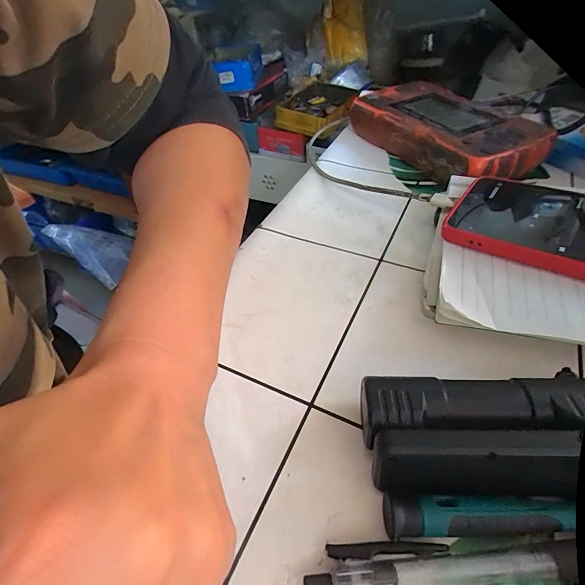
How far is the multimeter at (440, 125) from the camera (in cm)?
34.6
